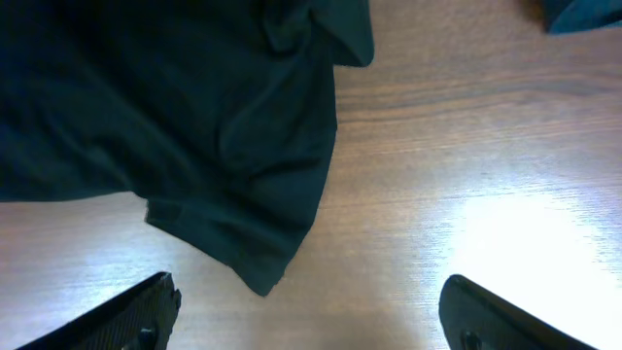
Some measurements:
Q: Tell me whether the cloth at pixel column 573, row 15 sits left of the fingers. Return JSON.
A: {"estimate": false}
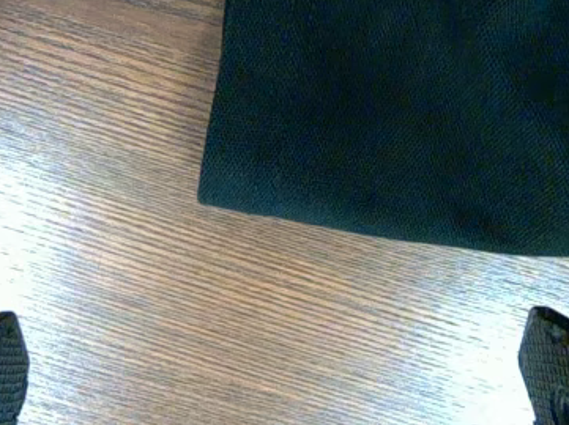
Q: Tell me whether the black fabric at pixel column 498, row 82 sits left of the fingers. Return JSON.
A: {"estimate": false}
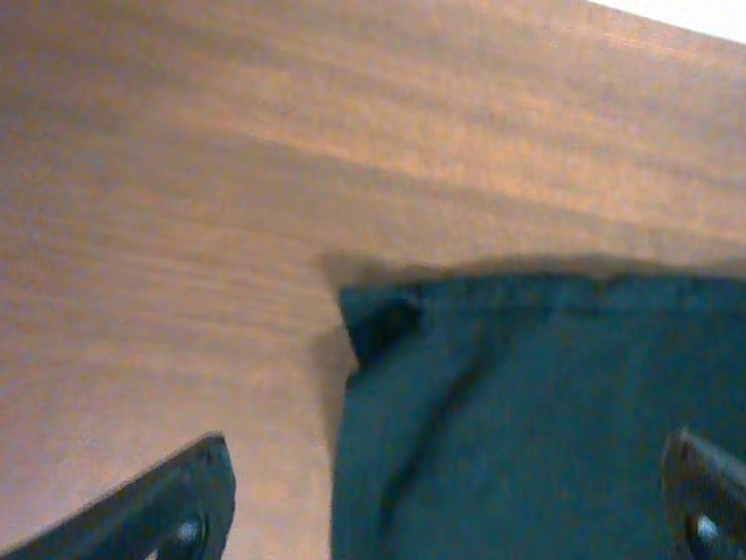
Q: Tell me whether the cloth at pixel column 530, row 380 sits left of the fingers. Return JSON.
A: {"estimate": false}
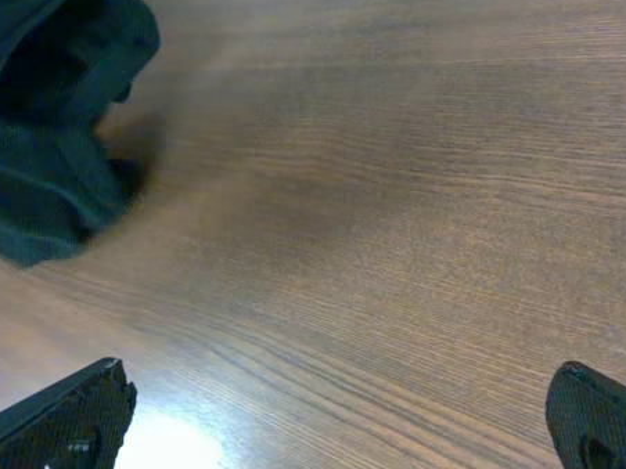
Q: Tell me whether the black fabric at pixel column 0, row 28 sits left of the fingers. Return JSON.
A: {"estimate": true}
